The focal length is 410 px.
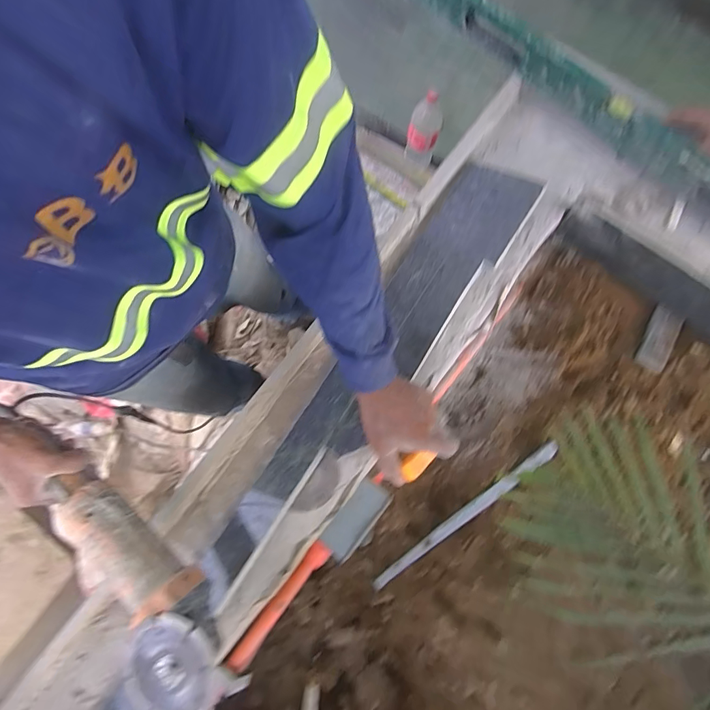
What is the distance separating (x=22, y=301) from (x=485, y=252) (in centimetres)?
57.9

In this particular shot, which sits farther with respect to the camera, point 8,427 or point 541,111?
point 541,111

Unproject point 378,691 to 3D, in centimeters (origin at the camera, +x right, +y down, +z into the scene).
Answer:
(3.5, 50.5, 61.3)

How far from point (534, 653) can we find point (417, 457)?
12.77 inches

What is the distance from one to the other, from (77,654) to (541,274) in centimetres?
92.1

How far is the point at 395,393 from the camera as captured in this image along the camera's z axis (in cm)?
52.7

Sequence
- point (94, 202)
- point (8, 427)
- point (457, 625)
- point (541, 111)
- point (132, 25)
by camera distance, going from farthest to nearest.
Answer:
point (541, 111) → point (457, 625) → point (8, 427) → point (94, 202) → point (132, 25)

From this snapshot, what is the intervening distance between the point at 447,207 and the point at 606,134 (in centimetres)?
27.3

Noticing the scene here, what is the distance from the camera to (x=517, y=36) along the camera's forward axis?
0.66 metres

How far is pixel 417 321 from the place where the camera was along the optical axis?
60.1 centimetres

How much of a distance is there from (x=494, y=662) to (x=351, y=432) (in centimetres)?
38.0

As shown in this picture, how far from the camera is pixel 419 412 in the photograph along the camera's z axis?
513 millimetres

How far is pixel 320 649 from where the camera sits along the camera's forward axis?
25.18 inches

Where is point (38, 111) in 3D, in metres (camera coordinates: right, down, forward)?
(-0.131, -0.101, 0.170)

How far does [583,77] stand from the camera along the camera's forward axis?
2.055 feet

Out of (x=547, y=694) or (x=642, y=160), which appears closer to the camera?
(x=547, y=694)

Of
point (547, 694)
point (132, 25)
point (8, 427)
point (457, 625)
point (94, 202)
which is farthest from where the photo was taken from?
point (457, 625)

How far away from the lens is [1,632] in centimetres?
141.2

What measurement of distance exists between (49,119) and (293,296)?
0.86 meters

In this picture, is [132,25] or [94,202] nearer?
[132,25]

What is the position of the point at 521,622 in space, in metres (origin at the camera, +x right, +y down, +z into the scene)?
(0.237, 0.381, 0.582)

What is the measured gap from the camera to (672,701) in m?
0.47

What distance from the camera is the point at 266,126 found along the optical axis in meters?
0.26
